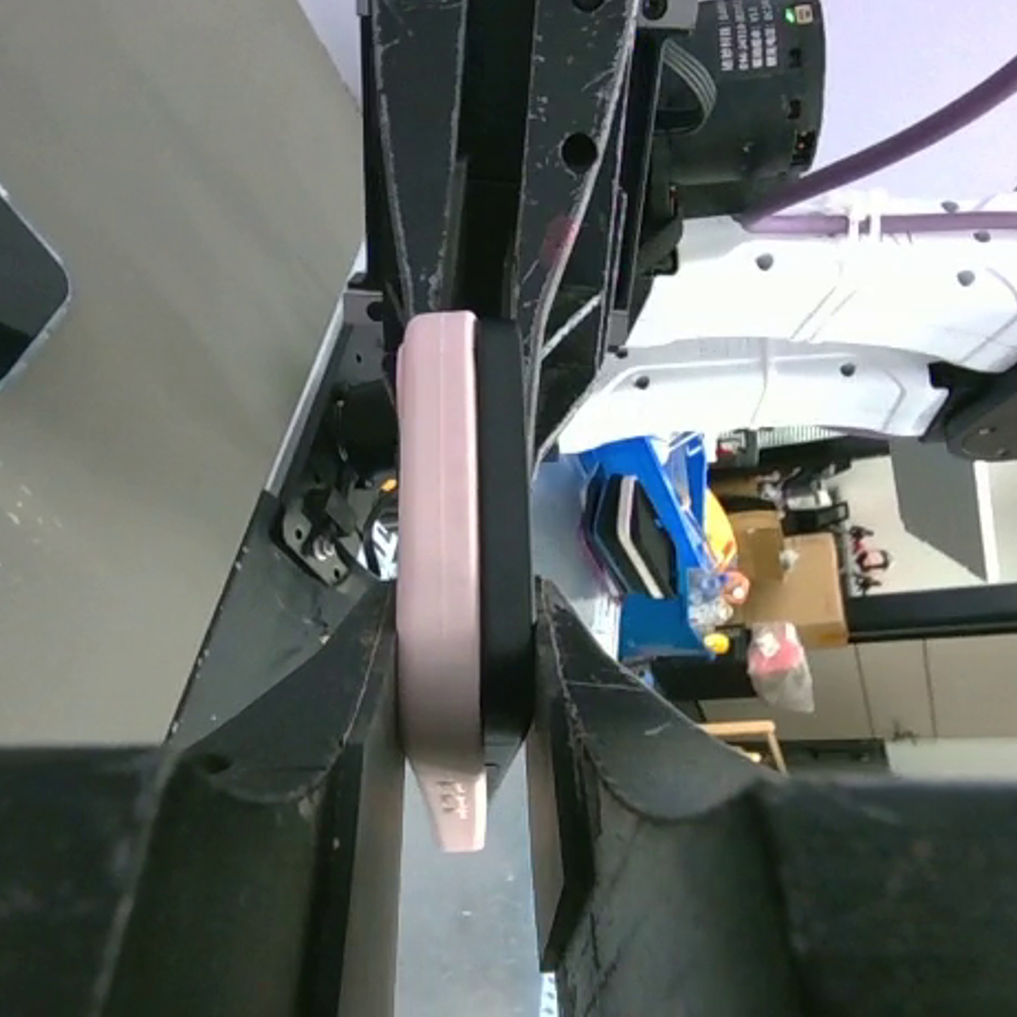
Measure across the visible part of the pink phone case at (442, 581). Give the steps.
Actual size ≈ 1.1 cm
Edges: (400, 583), (479, 581)
Apparent size = √((479 − 400)² + (583 − 581)²) = 79 px
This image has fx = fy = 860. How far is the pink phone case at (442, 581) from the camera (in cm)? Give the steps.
Depth = focal length × actual size / apparent size = 860 × 1.1 / 79 = 12.0 cm
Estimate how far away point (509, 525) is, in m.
0.125
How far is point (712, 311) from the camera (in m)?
0.360
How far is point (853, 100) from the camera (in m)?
0.628
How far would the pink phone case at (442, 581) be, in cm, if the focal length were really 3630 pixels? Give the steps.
Depth = focal length × actual size / apparent size = 3630 × 1.1 / 79 = 50.5 cm
